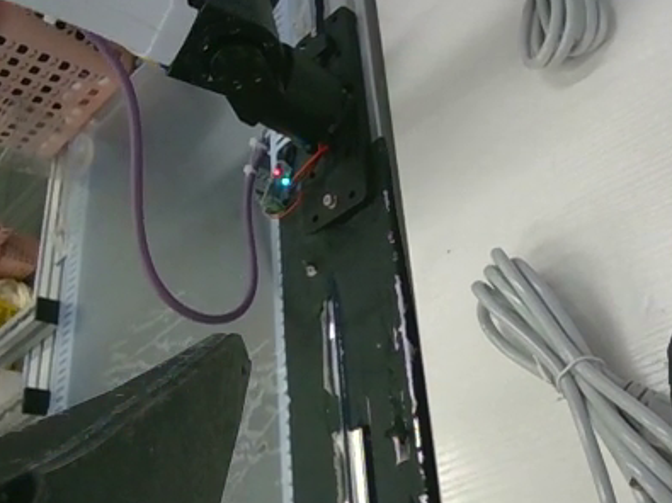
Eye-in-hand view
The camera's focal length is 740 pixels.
<question>Please report the distance between the lens and the surface at [662, 56]. (Unit: cm)</question>
<answer>approximately 38.5 cm</answer>
<question>If I'm looking through this camera, how far away is the surface at [643, 218] (cm)?</question>
<answer>approximately 36.5 cm</answer>
<question>How far is the surface at [643, 218] located from the surface at [662, 56] (cm)?</question>
<answer>approximately 9.5 cm</answer>
